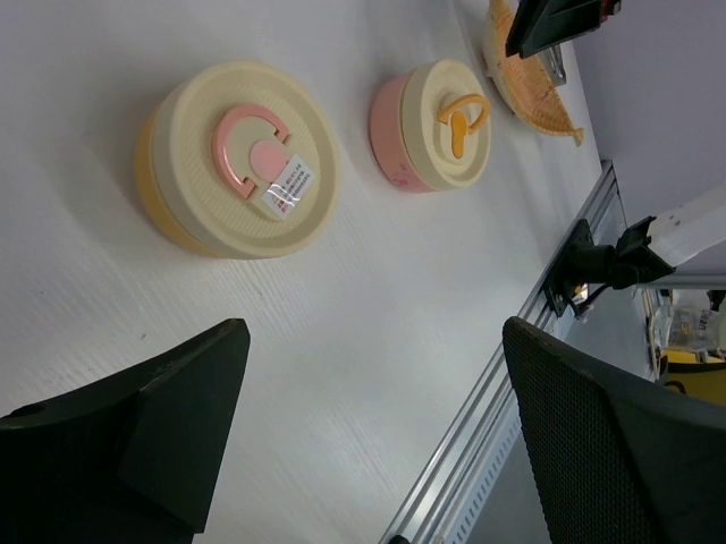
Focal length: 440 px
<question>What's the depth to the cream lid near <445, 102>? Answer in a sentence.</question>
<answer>The scene depth at the cream lid near <445, 102> is 0.397 meters.</answer>
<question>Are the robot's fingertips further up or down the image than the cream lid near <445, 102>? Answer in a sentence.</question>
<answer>The robot's fingertips are further down in the image.</answer>
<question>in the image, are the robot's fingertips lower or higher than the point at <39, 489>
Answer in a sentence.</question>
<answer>In the image, the robot's fingertips appear higher than the point at <39, 489>.</answer>
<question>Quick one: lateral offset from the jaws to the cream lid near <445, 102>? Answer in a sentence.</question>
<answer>Compared with the fingertips, the cream lid near <445, 102> sits off to the side by 0.065 meters to the right.</answer>
